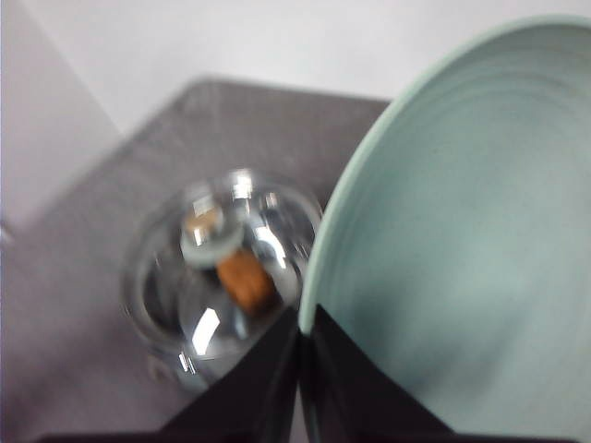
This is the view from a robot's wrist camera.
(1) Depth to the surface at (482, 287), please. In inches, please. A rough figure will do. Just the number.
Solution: 6
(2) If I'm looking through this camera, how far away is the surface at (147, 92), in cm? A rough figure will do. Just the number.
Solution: 127
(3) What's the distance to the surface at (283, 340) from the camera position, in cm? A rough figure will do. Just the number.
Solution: 9
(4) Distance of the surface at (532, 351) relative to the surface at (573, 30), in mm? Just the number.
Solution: 120
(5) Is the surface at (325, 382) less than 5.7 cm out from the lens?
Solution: No.
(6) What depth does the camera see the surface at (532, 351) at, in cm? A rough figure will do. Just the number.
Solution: 17
